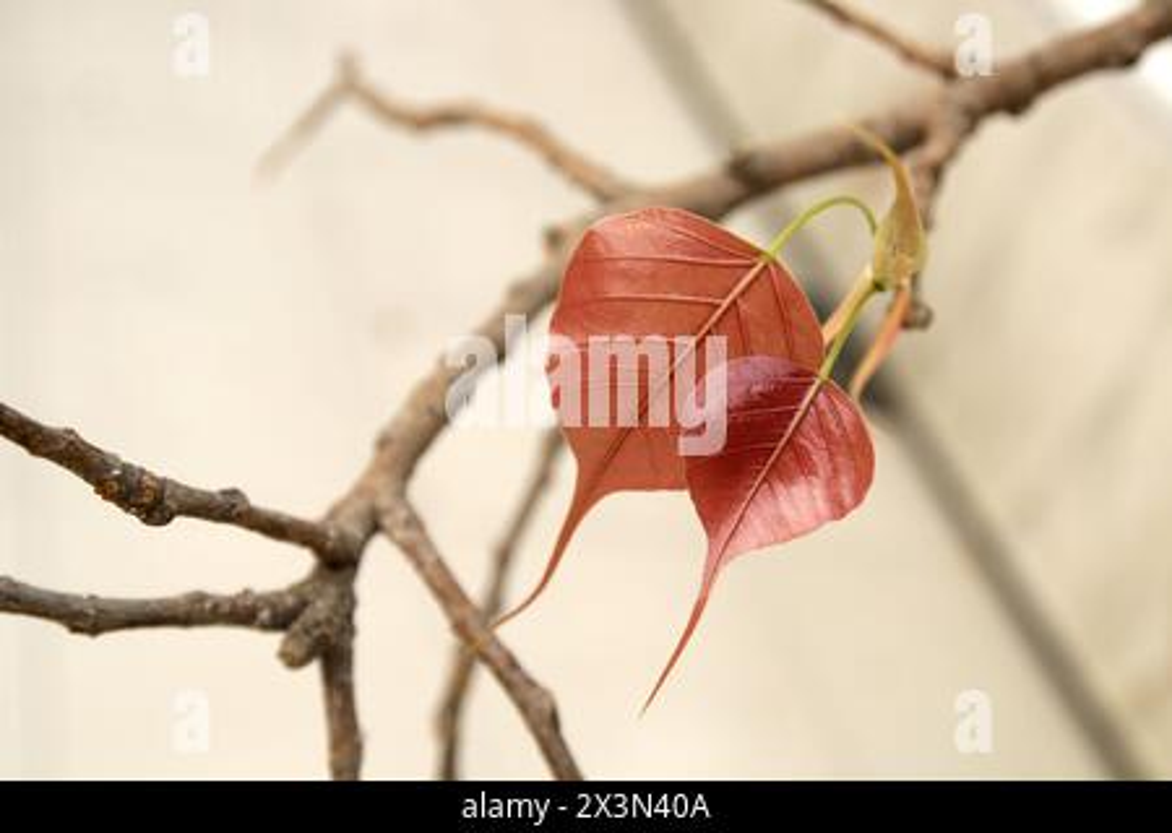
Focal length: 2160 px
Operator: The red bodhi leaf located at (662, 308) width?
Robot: 2.0 in
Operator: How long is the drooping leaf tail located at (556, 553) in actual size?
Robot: 1.2 in
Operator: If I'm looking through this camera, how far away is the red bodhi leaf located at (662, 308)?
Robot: 16.4 in
